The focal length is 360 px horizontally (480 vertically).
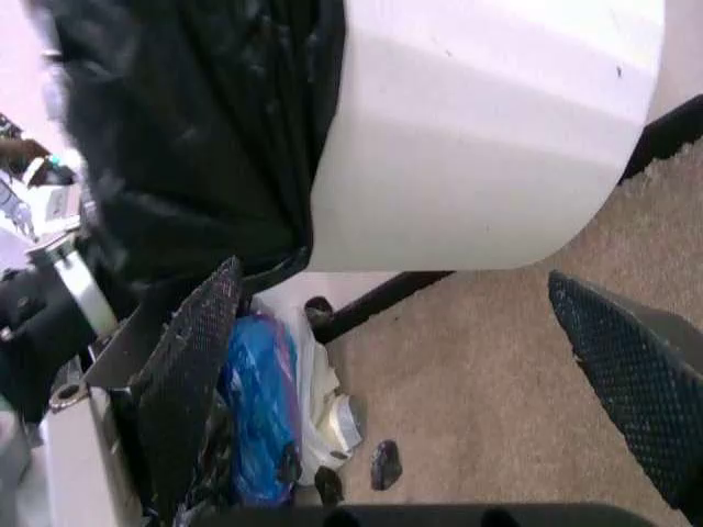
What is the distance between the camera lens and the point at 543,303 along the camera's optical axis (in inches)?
21.25

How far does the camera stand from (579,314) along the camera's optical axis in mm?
101

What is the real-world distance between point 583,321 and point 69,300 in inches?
10.31

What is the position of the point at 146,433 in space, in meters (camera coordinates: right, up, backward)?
(-0.038, -0.024, -0.067)

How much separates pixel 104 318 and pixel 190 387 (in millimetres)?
186

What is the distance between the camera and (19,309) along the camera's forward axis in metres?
0.207

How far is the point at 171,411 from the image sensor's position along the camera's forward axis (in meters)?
0.074

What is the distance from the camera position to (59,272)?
21.7cm

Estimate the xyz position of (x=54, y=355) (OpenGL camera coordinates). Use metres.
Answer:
(-0.178, -0.041, -0.216)

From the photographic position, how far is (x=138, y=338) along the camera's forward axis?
0.078m

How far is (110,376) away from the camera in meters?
0.069

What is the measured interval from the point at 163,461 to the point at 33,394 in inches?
8.06

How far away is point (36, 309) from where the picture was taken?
0.210m

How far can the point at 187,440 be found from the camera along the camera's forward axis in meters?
0.080

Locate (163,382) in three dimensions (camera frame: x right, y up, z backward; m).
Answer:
(-0.037, -0.018, -0.071)
